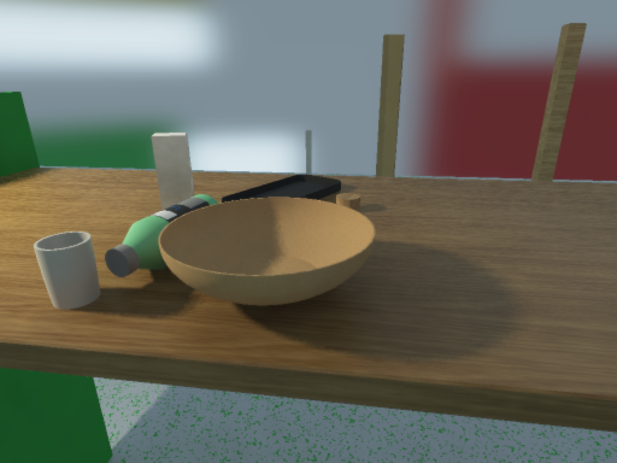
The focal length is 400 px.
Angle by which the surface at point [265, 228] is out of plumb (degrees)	47
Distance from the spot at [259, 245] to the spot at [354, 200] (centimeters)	20.1
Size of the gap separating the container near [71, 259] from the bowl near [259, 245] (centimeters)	6.2
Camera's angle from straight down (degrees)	69
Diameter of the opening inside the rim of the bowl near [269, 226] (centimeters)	19.8
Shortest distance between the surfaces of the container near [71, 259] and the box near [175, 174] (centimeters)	20.3
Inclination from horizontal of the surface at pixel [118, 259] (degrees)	89
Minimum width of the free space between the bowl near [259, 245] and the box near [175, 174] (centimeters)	14.5
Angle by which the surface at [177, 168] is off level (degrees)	90
